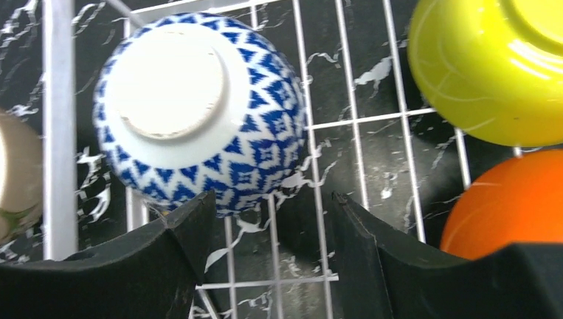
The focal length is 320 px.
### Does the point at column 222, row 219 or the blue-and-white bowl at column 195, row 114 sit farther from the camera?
the point at column 222, row 219

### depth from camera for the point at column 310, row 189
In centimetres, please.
22.4 centimeters

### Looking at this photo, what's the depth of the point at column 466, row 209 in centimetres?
15.3 centimeters

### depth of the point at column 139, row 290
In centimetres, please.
7.3 centimeters

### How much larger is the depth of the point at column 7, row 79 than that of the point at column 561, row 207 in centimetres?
16.7 centimeters

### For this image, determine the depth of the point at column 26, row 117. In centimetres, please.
27.9 centimeters

